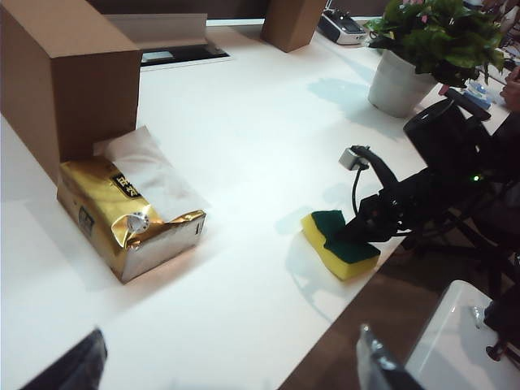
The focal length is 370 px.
the box @ (71, 65) distance along gripper axis: 28.8 centimeters
planar TCP move to the box @ (71, 65): Left 17.2 centimeters, then up 2.0 centimeters
left or right from the jaws to the sponge: Right
the tissue pack @ (112, 214) range from camera: 36.8 centimeters
the tissue pack @ (112, 214) horizontal side vs hand: Left
